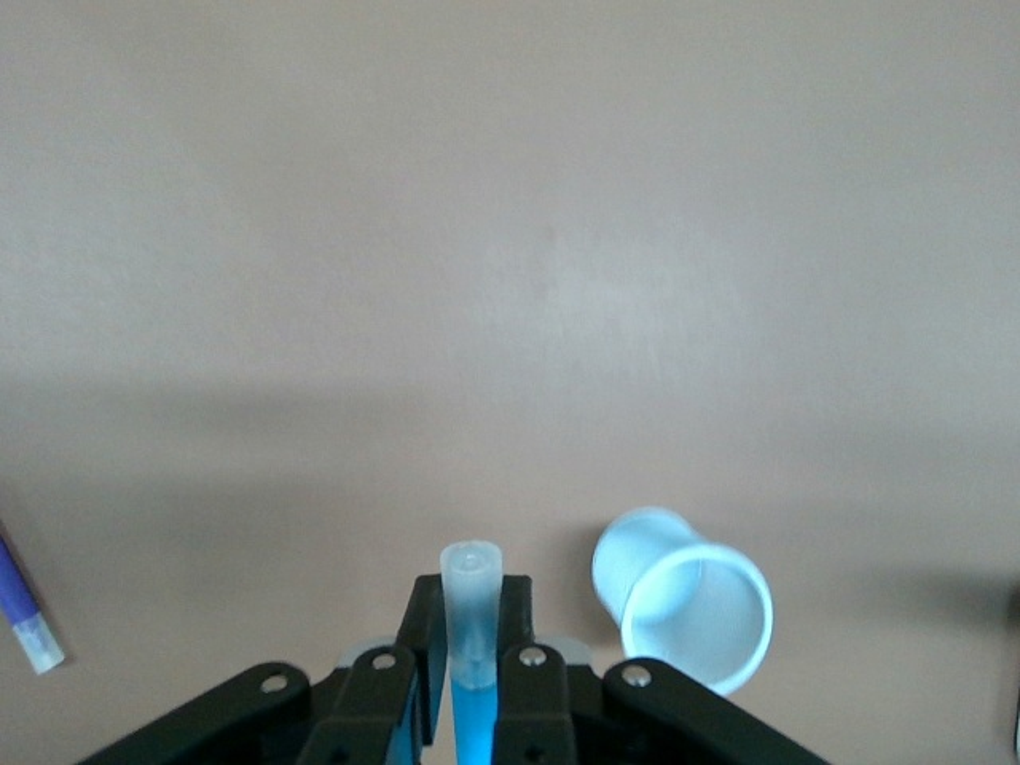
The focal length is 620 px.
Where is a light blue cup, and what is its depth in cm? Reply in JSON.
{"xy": [687, 603], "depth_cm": 43.5}
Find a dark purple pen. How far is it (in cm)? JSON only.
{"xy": [24, 612], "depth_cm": 38.9}
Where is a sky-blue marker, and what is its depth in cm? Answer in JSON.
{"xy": [472, 585], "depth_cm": 14.9}
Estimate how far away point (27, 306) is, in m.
0.39
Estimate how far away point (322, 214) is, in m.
0.40
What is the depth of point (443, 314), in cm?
41.7
